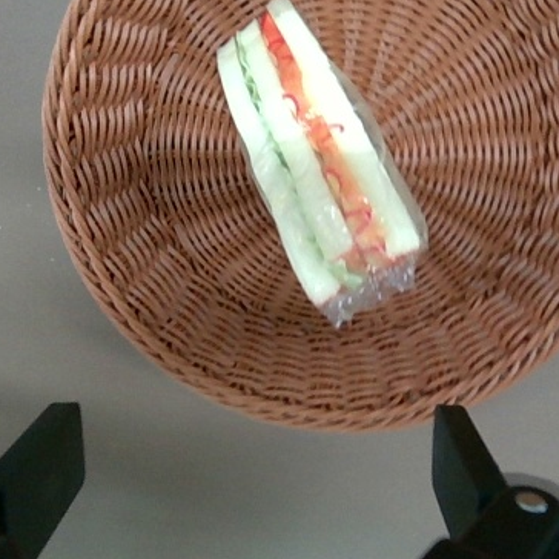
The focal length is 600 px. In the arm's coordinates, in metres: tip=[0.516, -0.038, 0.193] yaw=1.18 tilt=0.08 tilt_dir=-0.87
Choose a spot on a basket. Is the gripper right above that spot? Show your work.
Basket: pixel (478, 11)
Going straight down, the gripper lands at: (295, 236)
Offset right in the picture ≈ 0.096 m
Offset up in the picture ≈ 0.122 m
Picture right, in the arm's axes = (cos(yaw), sin(yaw)) = (cos(1.18), sin(1.18)) = (0.381, 0.925)
Picture up, in the arm's axes = (-sin(yaw), cos(yaw)) = (-0.925, 0.381)
Move = offset right × picture right + offset up × picture up = 0.096 × (0.381, 0.925) + 0.122 × (-0.925, 0.381) = (-0.076, 0.135) m
Target = tip + move = (0.516, -0.038) + (-0.076, 0.135) = (0.440, 0.097) m
Distance to move = √((-0.076)² + 0.135²) = 0.155 m
Lined up (within 0.02 m)? 0.155 ≥ 0.02, so no
